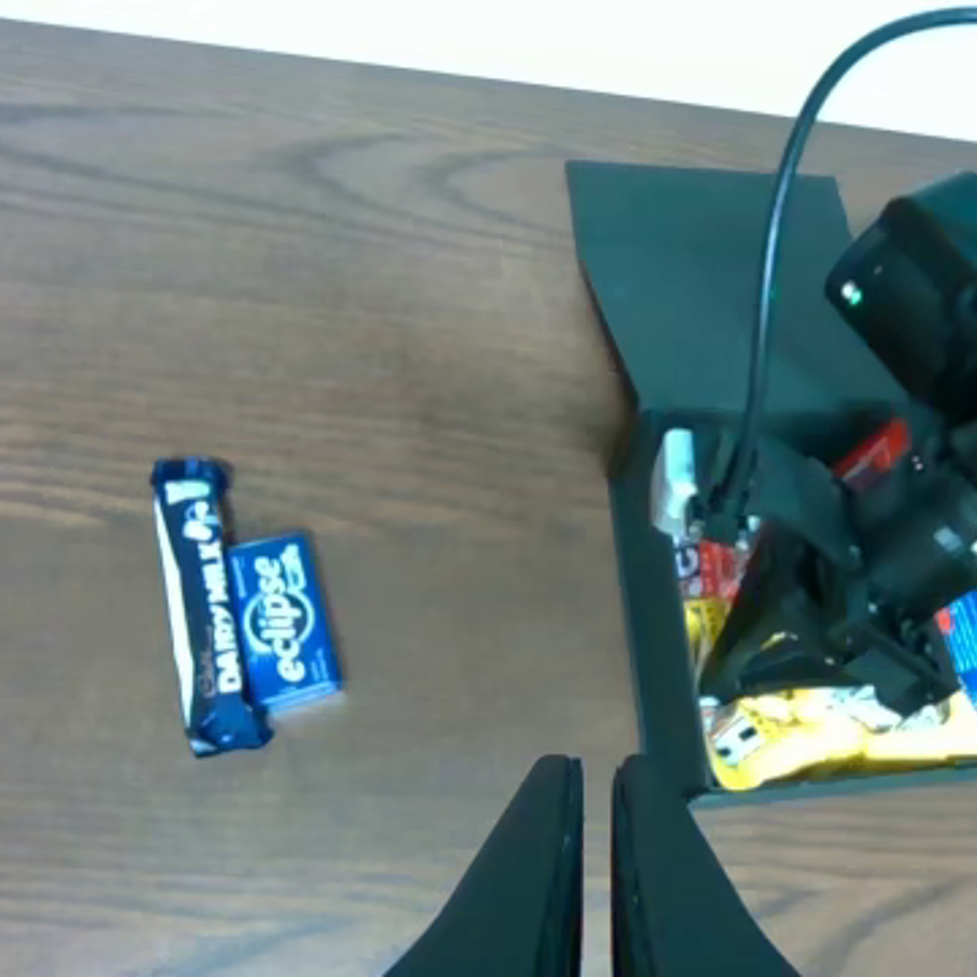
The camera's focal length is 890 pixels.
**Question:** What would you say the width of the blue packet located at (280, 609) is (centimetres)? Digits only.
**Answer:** 4

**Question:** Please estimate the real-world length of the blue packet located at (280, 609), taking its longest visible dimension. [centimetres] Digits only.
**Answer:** 8

